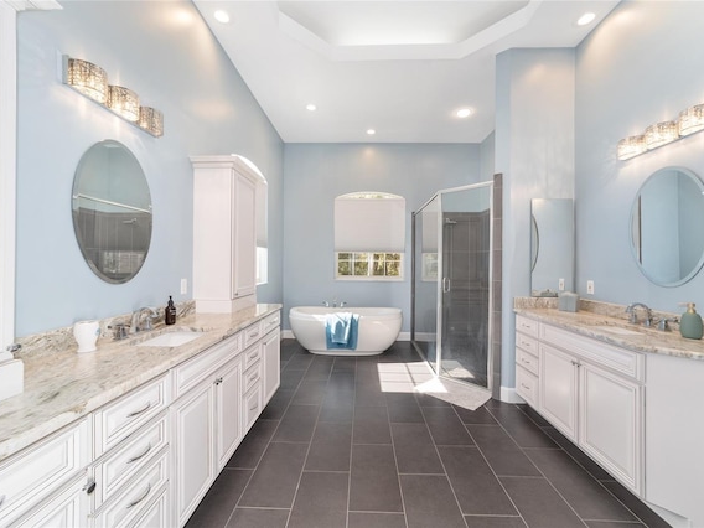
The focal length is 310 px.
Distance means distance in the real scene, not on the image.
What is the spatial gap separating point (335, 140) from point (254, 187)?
2601 mm

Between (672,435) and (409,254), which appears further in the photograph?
(409,254)

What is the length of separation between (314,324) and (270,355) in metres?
1.54

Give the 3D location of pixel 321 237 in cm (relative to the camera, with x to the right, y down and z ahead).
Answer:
(-50, -45, 533)

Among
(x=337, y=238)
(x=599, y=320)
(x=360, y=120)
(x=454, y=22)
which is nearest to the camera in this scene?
(x=599, y=320)

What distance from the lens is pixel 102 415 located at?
101 centimetres

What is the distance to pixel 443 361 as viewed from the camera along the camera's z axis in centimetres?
376

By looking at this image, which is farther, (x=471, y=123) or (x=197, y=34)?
(x=471, y=123)

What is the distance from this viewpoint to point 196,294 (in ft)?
8.41

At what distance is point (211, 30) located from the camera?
2.79 meters

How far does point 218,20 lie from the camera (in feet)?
8.74

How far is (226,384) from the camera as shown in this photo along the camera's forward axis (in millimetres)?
1892

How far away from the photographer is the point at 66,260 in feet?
4.82

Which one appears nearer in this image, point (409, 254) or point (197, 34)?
point (197, 34)

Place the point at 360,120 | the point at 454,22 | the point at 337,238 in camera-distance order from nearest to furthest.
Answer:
1. the point at 454,22
2. the point at 360,120
3. the point at 337,238

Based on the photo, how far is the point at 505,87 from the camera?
9.97ft

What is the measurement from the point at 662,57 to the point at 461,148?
3.21 m

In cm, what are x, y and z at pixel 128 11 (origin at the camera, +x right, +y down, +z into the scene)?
(-129, -146, 185)

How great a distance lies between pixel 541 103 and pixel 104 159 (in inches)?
140

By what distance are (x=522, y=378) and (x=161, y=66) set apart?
12.4 feet

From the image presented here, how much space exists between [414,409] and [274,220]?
3339 mm

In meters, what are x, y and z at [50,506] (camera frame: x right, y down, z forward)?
(-0.79, 0.64, 0.84)

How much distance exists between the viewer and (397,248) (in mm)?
5243
